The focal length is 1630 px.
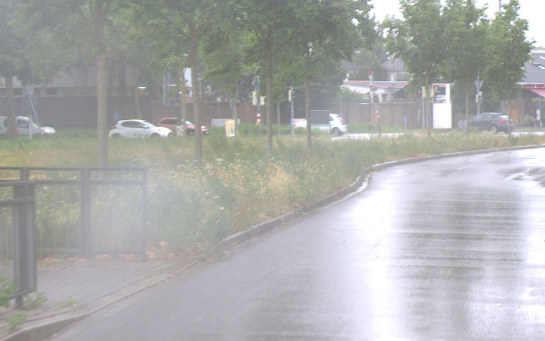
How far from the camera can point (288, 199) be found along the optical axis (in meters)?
23.0

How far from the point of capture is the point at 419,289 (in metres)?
14.4

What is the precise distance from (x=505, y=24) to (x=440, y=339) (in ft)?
205

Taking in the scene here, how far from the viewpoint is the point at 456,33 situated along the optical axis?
5958 centimetres

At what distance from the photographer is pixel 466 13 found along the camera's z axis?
5935cm

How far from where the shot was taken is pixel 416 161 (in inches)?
1911

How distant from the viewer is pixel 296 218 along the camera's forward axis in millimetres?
22280

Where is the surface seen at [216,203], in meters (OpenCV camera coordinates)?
(-0.66, 0.39, 19.31)

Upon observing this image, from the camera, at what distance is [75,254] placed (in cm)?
1655

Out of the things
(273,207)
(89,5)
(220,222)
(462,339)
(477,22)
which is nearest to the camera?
(462,339)

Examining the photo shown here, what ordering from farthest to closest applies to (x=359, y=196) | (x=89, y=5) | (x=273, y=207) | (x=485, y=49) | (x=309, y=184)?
(x=485, y=49), (x=359, y=196), (x=309, y=184), (x=273, y=207), (x=89, y=5)

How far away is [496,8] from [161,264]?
50.4m

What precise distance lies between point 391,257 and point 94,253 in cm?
325

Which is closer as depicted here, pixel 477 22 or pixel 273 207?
pixel 273 207

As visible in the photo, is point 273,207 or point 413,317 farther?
point 273,207

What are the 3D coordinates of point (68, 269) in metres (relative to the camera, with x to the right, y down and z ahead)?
(-1.95, 0.94, 15.70)

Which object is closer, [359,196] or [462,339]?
[462,339]

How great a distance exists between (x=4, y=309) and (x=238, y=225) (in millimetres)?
6365

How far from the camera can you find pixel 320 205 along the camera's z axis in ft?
81.9

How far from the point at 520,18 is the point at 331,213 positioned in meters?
49.4

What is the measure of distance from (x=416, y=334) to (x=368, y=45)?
22.8 meters

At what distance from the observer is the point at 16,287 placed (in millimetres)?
11831

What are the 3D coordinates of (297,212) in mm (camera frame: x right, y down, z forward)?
(348, 591, 23058)
